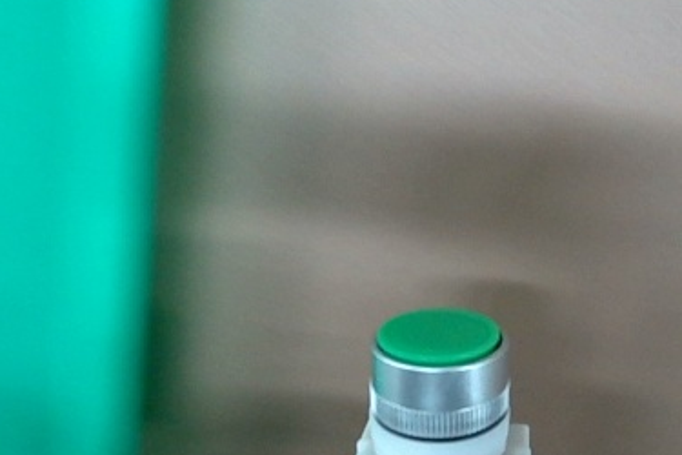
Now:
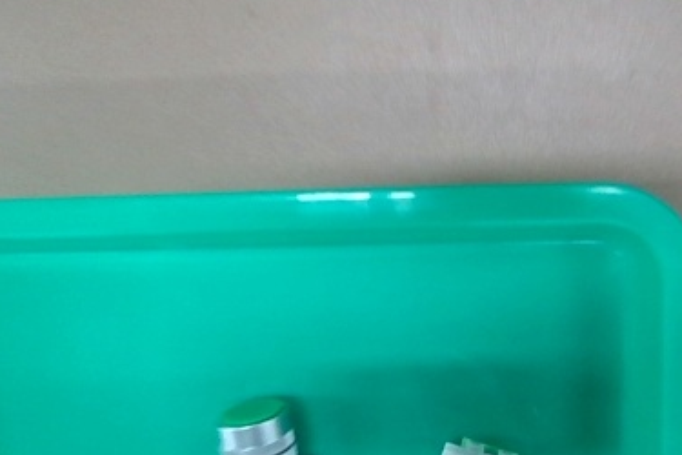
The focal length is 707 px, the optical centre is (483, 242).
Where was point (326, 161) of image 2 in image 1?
out of view
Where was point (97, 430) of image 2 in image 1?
out of view
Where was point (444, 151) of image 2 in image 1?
out of view
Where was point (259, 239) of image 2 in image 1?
out of view
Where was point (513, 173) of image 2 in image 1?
out of view
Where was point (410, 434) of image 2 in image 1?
out of view
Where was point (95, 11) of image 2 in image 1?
out of view
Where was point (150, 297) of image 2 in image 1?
out of view
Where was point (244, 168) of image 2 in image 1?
out of view
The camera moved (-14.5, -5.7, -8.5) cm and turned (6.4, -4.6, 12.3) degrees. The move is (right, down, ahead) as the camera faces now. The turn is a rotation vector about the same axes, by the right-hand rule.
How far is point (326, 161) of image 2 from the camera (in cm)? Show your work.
In image 1: out of view, so can't triangulate
Estimated depth ~ 26.9 cm
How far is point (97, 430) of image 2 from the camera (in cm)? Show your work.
In image 1: out of view, so can't triangulate
Estimated depth ~ 29.0 cm
